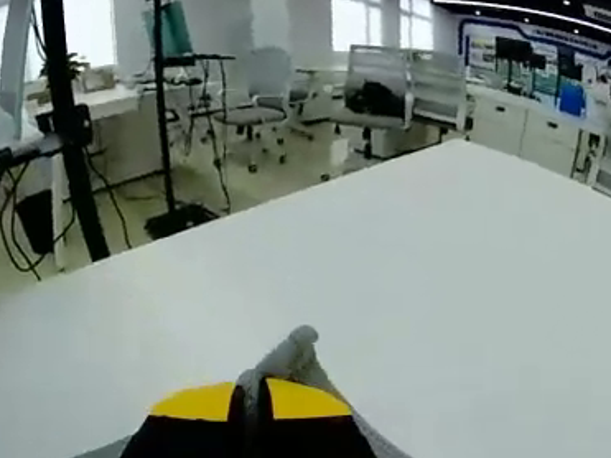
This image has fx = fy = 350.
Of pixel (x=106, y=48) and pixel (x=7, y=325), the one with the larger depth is pixel (x=106, y=48).
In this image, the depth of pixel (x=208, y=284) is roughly 281 mm.
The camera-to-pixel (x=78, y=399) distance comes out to 163 mm.
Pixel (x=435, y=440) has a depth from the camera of 165 mm.
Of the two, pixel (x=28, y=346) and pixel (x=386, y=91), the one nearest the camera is pixel (x=28, y=346).
